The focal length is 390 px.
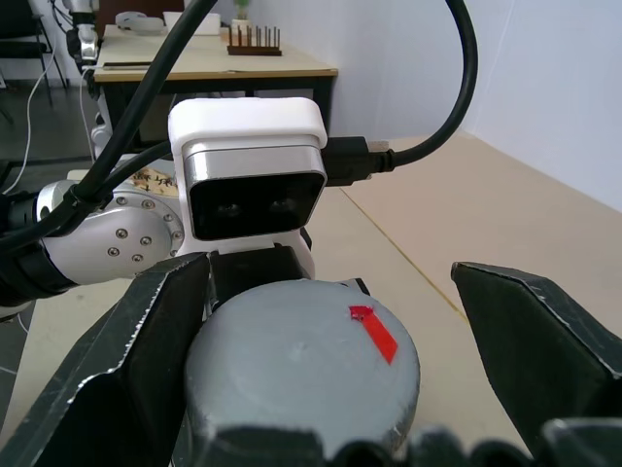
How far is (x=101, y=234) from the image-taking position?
19.6cm

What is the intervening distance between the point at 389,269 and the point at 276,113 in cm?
35.6

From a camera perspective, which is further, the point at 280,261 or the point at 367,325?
the point at 280,261

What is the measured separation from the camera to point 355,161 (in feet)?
0.455

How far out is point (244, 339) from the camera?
81 mm

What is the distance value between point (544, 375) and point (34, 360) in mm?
368

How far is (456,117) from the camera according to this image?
5.37 inches

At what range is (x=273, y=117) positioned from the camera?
0.114 m

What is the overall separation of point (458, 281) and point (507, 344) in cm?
2.3

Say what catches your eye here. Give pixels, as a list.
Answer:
- desk (215, 66)
- small rack (255, 41)

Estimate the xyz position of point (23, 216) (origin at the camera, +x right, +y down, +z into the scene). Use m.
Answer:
(-0.146, -0.008, 0.201)

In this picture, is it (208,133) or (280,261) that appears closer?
(208,133)

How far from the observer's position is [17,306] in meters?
0.237

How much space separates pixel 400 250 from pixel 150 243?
0.340 metres

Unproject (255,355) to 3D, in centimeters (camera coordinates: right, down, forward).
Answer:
(-1.0, 2.5, 7.8)

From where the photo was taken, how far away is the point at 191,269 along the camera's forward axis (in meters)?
0.083

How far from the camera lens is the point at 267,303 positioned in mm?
90

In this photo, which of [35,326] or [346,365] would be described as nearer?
[346,365]
